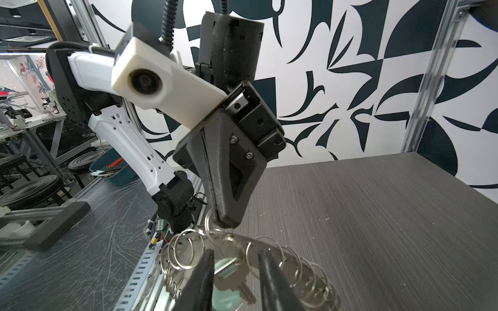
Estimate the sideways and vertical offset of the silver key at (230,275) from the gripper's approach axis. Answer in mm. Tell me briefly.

Move 3 mm left and 26 mm down.

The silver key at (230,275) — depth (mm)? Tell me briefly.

Looks like 111 mm.

